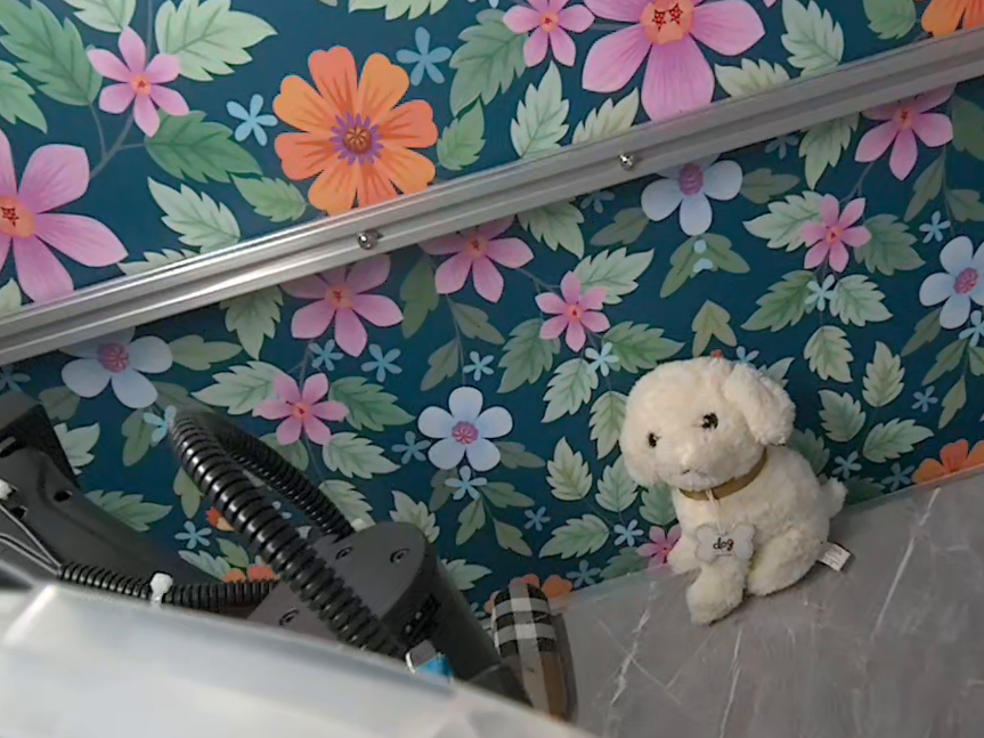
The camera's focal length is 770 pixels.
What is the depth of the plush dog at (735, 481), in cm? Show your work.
Actual size ≈ 22.0 cm
Edge pixels: (679, 362), (785, 587)
Size in the image = √((785 − 679)² + (587 − 362)²) = 249 px
Depth = focal length × actual size ÷ size in the image = 770 × 22.0 ÷ 249 = 68.0 cm
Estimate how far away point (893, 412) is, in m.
0.80
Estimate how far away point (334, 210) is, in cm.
60.4
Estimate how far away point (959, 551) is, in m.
0.73
